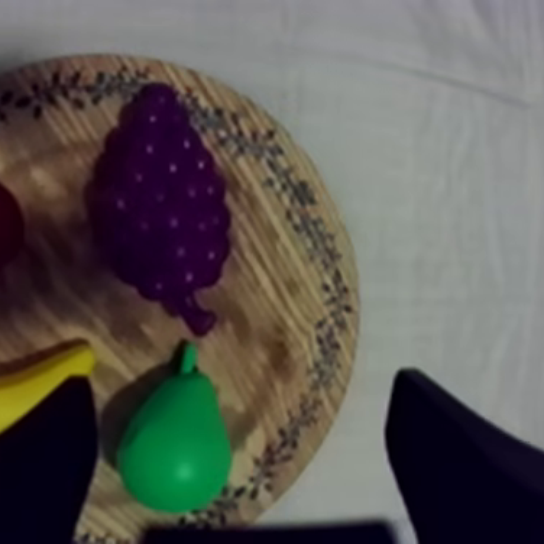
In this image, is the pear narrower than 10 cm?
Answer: Yep.
